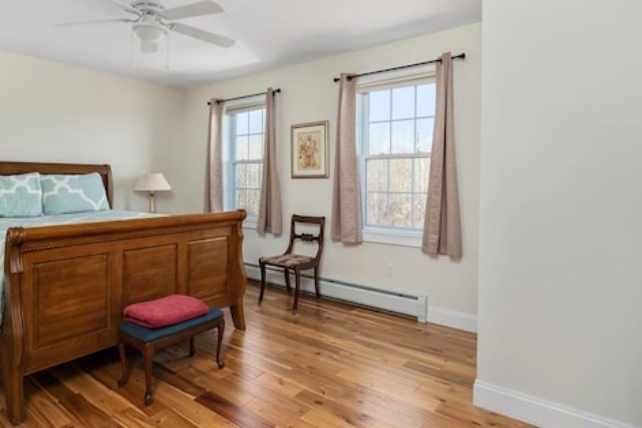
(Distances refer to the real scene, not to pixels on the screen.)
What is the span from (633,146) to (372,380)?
1784 millimetres

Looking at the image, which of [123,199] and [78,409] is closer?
[78,409]

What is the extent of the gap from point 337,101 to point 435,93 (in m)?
0.96

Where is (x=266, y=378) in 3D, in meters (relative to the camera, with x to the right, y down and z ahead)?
(-0.34, 0.98, 2.46)

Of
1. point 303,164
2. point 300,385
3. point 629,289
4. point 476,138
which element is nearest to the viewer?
point 629,289

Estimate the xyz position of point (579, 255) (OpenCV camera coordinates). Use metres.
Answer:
(1.20, 0.19, 2.00)

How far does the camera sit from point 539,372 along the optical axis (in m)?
2.13

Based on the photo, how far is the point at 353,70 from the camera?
12.5ft

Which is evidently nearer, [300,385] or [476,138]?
[300,385]

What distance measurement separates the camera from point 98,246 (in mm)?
2271

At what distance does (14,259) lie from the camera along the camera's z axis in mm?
1877

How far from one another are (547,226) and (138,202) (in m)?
4.45

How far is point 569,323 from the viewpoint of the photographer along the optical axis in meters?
2.05

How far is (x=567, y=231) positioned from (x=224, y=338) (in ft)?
7.61

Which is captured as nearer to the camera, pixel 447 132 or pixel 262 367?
pixel 262 367

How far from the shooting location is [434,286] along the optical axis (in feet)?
11.6

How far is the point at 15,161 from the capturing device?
369 centimetres

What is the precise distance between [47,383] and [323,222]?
2.59 meters

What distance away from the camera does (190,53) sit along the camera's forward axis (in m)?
3.75

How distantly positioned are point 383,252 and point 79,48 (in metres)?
3.46

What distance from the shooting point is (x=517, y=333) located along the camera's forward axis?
7.13ft

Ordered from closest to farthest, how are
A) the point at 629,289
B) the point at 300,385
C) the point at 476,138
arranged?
the point at 629,289, the point at 300,385, the point at 476,138

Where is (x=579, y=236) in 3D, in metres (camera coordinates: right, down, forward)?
(1.20, 0.10, 2.00)
